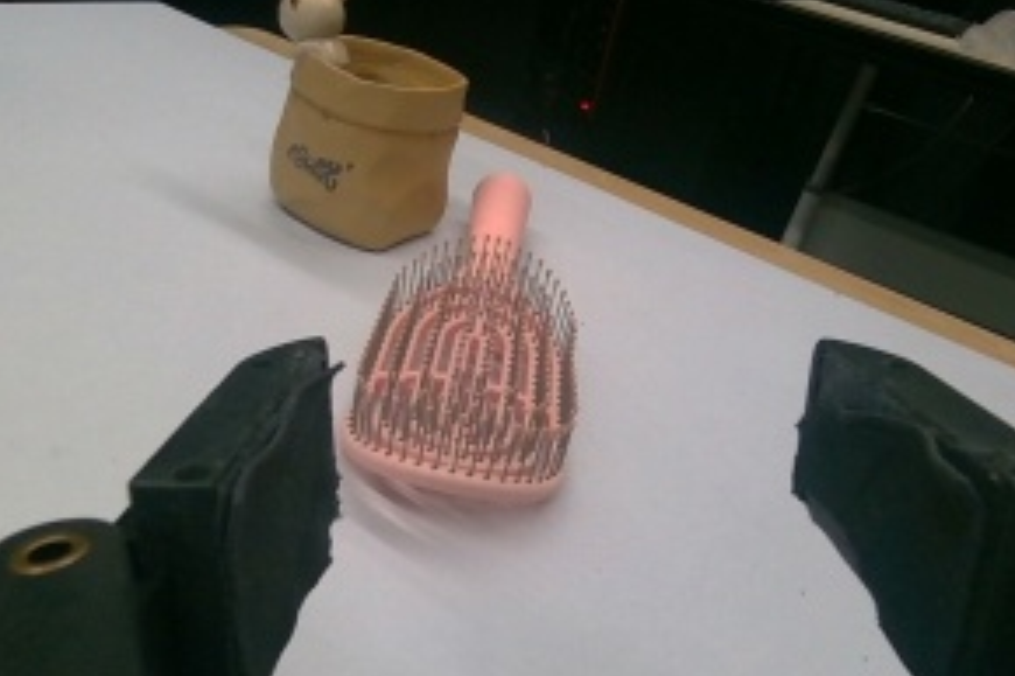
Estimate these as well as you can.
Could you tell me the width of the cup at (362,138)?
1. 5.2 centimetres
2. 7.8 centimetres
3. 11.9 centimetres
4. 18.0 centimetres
2
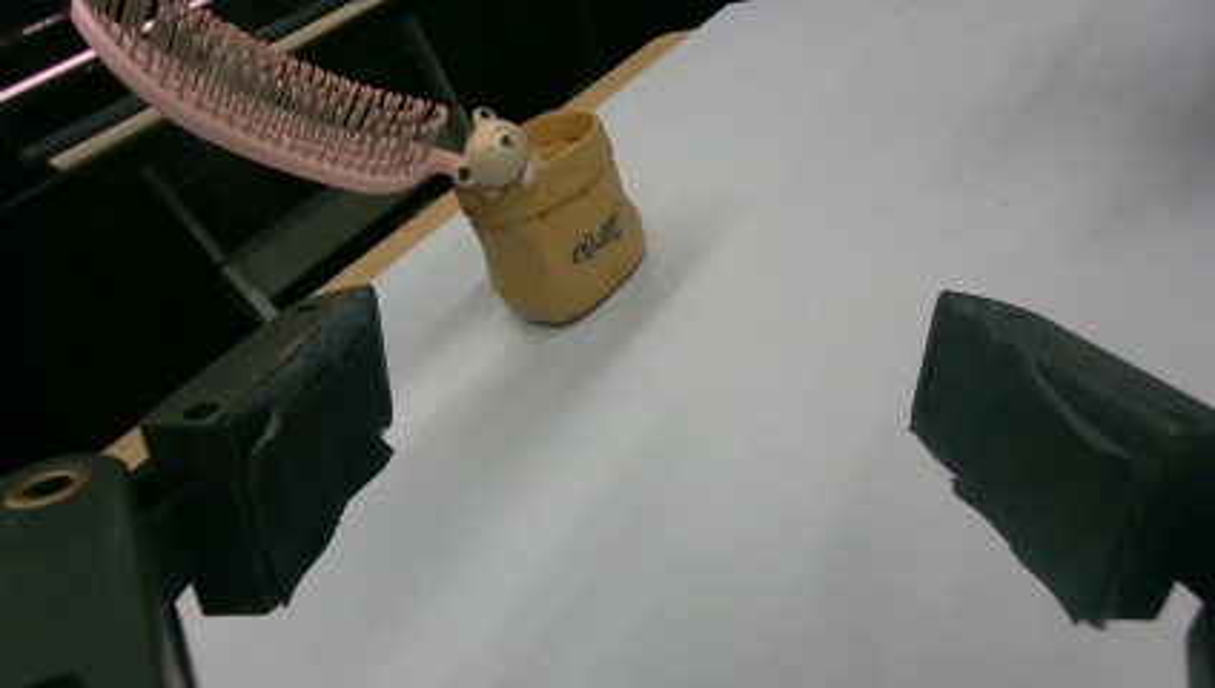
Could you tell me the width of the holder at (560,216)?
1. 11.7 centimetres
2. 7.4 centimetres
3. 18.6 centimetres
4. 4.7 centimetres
2
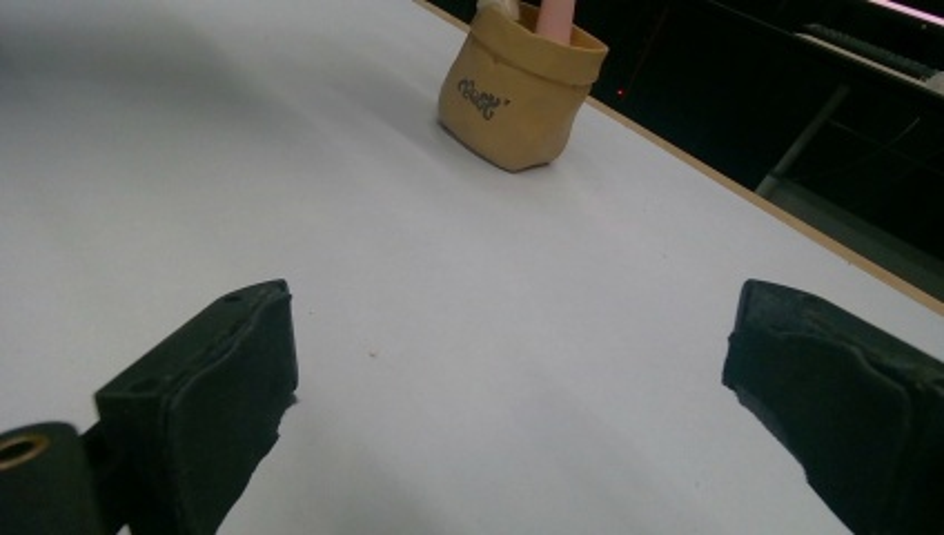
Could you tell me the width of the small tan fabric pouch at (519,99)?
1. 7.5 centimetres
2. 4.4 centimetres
1
